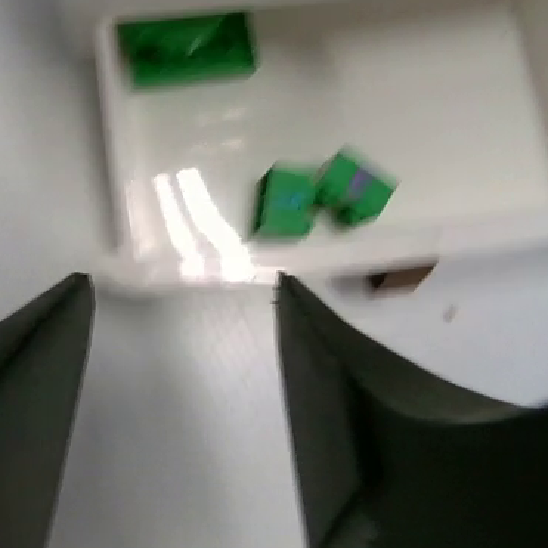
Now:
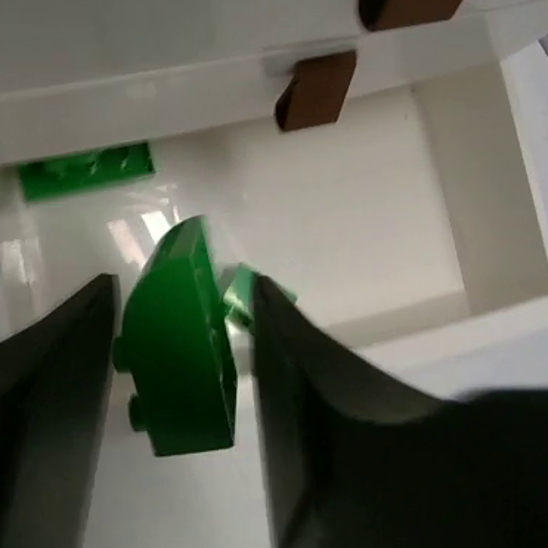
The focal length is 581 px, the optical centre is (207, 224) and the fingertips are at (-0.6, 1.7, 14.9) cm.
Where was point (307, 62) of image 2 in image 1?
out of view
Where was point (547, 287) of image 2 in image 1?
out of view
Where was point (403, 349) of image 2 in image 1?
[496, 233]
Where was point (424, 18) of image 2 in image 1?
out of view
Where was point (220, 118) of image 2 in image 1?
out of view
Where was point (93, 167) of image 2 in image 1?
[196, 59]
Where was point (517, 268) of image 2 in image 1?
out of view
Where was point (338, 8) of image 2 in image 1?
out of view
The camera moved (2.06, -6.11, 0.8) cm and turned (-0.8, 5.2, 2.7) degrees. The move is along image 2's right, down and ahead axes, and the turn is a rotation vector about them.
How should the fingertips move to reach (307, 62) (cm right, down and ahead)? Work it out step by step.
In image 1: out of view, so can't triangulate
Depth: about 18.5 cm
Right of the camera = (x - centre x) * depth / focal length = (307 - 207) * 18.5 / 581 = 3.2 cm
Down from the camera = (y - centre y) * depth / focal length = (62 - 224) * 18.5 / 581 = -5.2 cm
From the fingertips = (right, down, depth) - fingertips = (3.2, -5.2, 18.5) - (-0.6, 1.7, 14.9) = (3.8, -6.9, 3.6) cm
Between the fingers? no
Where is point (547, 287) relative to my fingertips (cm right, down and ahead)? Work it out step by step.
In image 1: out of view, so can't triangulate
Depth: about 26.5 cm
Right of the camera: about 15.7 cm
Down from the camera: about 2.9 cm
From the fingertips = (right, down, depth) - fingertips = (15.7, 2.9, 26.5) - (-0.6, 1.7, 14.9) = (16.3, 1.2, 11.6) cm
Between the fingers? no
